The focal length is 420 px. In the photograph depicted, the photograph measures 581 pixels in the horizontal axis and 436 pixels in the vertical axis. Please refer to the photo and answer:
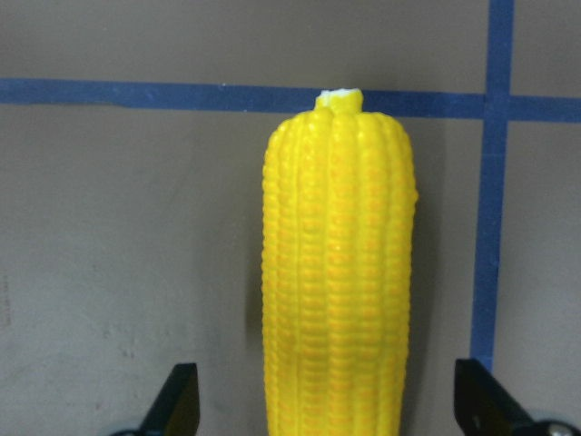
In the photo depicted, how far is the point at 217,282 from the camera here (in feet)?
0.552

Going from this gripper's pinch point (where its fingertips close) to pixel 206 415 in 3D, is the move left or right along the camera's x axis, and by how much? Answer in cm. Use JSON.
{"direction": "left", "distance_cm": 4.7}

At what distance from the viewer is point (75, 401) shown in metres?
0.171

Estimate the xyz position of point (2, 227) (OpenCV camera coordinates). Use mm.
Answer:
(-113, 3, 164)

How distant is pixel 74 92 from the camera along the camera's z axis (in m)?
0.160

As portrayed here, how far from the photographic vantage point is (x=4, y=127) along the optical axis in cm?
16.0

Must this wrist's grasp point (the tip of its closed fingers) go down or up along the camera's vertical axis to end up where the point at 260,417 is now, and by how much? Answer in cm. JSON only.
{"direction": "down", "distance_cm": 2.4}

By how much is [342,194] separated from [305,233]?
0.016 meters

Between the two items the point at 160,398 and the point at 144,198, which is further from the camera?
the point at 144,198

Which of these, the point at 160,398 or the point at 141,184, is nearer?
the point at 160,398

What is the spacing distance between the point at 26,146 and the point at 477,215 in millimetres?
178

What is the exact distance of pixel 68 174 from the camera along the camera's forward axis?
0.163 m

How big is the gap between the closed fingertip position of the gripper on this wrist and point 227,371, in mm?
40

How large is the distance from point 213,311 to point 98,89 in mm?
96

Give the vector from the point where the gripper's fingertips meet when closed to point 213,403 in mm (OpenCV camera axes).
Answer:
(-44, 18, 12)

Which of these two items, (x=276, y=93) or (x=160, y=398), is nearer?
(x=160, y=398)

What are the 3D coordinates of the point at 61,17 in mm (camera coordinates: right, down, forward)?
(-86, -76, 157)

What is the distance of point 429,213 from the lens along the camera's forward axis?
0.552 ft

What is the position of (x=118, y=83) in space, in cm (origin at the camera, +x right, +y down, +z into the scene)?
(-6.6, -5.2, 16.0)

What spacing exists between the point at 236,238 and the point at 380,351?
0.228 feet

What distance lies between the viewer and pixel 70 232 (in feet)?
0.540

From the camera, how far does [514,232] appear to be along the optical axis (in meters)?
0.170

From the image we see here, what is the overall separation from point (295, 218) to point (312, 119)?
30mm

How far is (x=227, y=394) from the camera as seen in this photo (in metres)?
0.173

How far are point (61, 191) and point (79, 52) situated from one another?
2.09 inches
